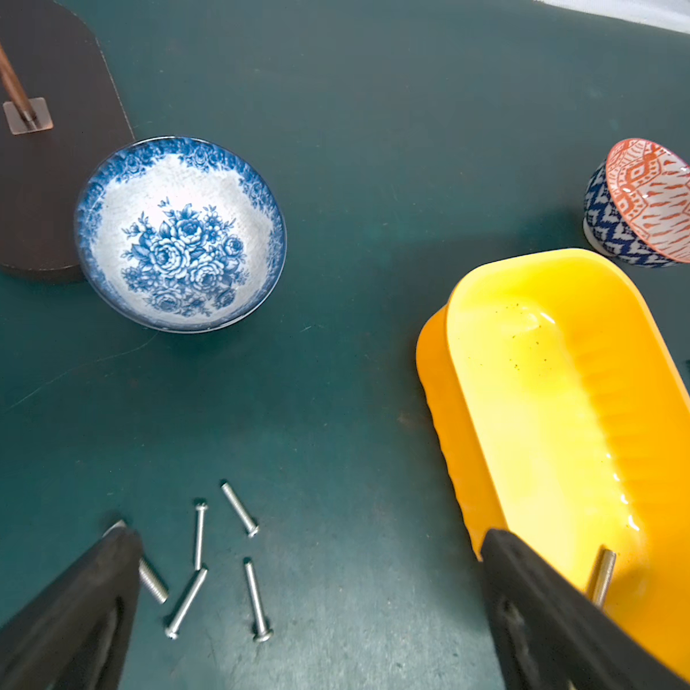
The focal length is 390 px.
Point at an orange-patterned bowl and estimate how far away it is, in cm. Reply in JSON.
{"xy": [652, 221], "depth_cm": 36.8}
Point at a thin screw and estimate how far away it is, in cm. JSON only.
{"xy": [227, 490], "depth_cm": 23.4}
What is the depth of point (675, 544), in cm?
25.9
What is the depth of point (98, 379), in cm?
23.8
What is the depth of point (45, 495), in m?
0.214
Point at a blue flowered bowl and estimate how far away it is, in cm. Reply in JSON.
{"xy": [181, 233], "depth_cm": 26.3}
